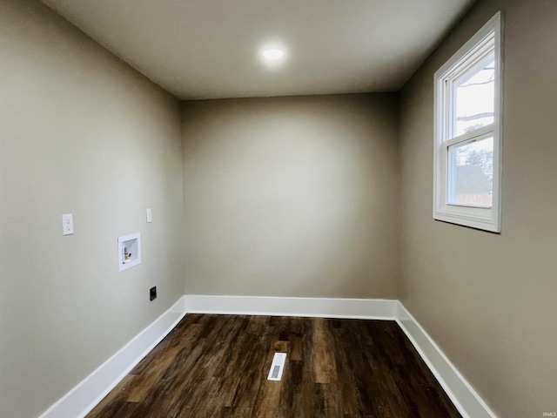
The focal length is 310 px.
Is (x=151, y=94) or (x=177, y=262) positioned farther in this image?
(x=177, y=262)

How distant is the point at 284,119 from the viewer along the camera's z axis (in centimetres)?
332

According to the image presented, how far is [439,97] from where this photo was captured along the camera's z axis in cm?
218

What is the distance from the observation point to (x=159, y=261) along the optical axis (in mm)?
2930

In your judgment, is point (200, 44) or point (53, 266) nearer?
point (53, 266)

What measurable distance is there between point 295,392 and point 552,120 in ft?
6.63

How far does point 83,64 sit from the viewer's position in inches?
76.9

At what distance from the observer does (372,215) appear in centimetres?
328

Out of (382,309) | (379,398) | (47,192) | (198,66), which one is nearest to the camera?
(47,192)

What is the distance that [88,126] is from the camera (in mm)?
1981

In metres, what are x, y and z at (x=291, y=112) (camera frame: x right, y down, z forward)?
(0.13, -1.02, 3.31)

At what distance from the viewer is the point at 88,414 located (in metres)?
1.91

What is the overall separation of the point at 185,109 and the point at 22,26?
1925 millimetres

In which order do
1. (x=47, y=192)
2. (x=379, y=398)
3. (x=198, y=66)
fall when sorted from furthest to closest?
1. (x=198, y=66)
2. (x=379, y=398)
3. (x=47, y=192)

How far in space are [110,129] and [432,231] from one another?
246 centimetres

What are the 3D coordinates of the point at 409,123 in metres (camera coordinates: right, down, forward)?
(1.20, -0.79, 2.86)

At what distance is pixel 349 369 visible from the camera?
2350mm

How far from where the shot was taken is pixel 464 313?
1.87 meters

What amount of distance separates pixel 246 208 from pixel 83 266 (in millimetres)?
1743

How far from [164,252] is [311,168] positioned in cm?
171

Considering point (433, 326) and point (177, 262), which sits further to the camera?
point (177, 262)

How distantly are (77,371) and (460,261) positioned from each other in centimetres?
243

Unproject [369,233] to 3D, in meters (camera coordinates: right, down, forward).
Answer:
(0.96, 0.26, 3.29)
